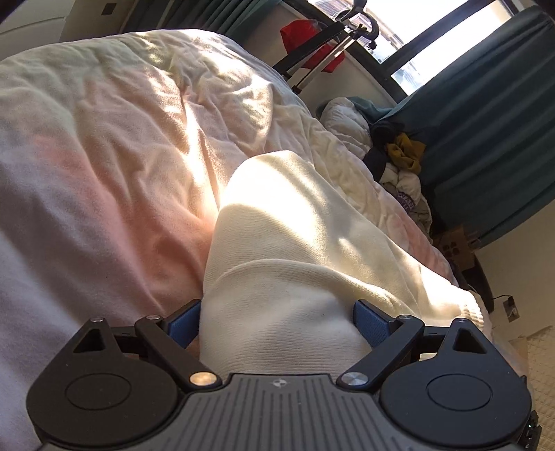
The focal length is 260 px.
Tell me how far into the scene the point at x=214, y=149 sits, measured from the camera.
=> Approximately 246 mm
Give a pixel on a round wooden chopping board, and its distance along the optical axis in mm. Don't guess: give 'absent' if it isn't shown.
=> absent
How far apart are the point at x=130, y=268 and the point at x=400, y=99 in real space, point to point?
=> Approximately 1714 mm
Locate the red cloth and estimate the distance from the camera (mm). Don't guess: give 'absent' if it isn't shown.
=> x=297, y=36, 975 mm
